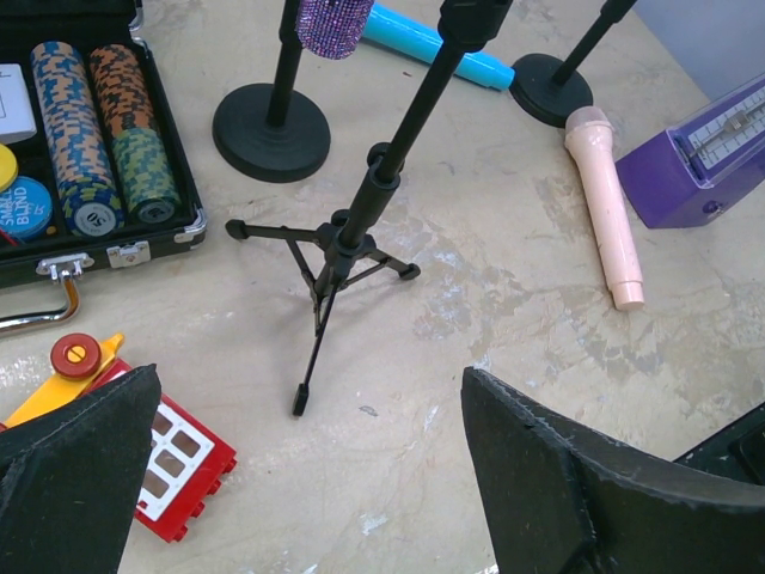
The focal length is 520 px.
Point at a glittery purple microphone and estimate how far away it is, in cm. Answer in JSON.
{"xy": [335, 42], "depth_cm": 28.7}
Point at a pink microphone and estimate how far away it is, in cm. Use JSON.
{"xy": [588, 126], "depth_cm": 55.1}
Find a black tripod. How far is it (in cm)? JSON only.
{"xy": [469, 26], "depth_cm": 19.2}
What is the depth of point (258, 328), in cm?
40.0
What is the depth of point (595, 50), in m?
0.70
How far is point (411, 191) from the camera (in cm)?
50.1
